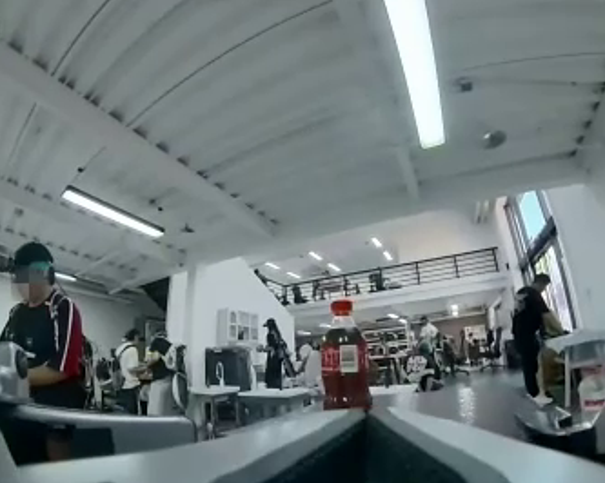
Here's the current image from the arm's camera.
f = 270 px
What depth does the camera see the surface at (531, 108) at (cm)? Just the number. 161.7
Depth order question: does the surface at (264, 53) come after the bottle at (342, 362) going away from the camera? yes
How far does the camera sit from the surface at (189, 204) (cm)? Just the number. 310.0
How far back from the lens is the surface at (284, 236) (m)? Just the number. 3.515
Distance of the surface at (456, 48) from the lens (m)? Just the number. 1.372
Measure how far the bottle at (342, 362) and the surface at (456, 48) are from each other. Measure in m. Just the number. 1.948
